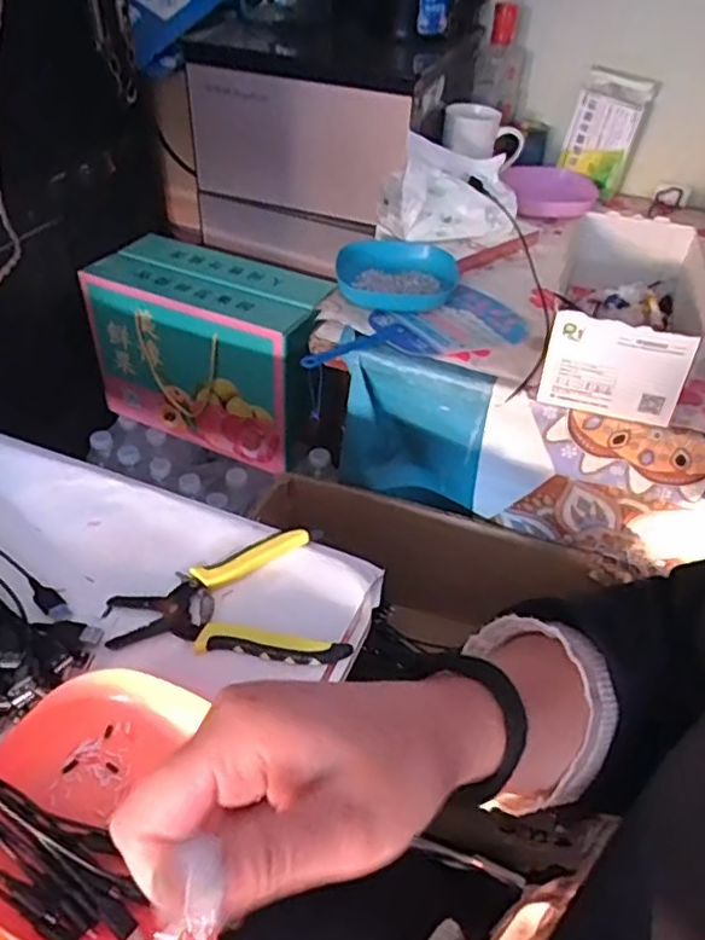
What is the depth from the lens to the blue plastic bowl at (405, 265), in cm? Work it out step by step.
Edges: (335, 271), (459, 281)
Physical size across the view ≈ 14.4 cm
Apparent size = √((459 - 335)² + (281 - 271)²) = 124 px
Focal length ≈ 710 px
Depth = focal length × physical size / apparent size = 710 × 14.4 / 124 = 82.5 cm
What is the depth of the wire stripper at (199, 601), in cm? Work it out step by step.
Edges: (105, 615), (310, 534)
Physical size across the view ≈ 15.3 cm
Apparent size = √((310 - 105)² + (615 - 534)²) = 220 px
Depth = focal length × physical size / apparent size = 710 × 15.3 / 220 = 49.4 cm
